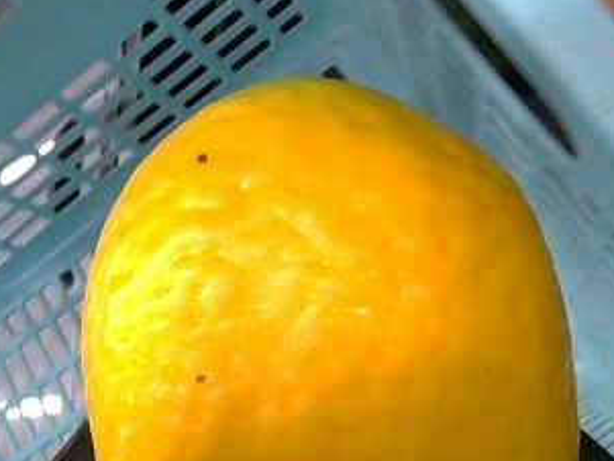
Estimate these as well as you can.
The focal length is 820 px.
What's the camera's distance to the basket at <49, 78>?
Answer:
Approximately 331 mm.
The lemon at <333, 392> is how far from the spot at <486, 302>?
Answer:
Approximately 15 mm.
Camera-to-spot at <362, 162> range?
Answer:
Approximately 72 mm.
